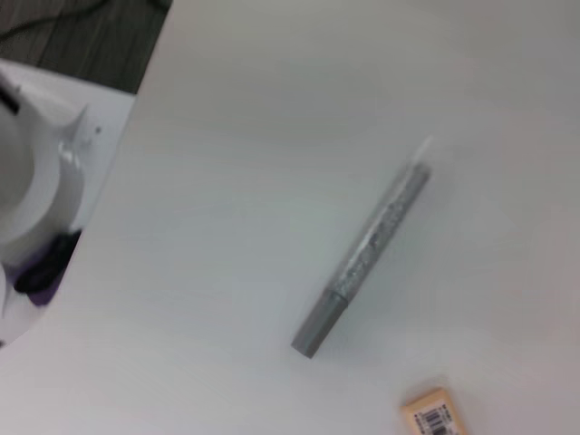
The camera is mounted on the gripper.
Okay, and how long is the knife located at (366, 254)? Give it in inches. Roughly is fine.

5 inches.

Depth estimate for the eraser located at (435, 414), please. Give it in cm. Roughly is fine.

26 centimeters.

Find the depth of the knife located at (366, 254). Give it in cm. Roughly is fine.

27 centimeters.

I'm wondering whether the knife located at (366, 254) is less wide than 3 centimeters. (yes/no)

Yes.

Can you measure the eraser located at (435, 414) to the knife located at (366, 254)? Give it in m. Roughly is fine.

0.08 meters.

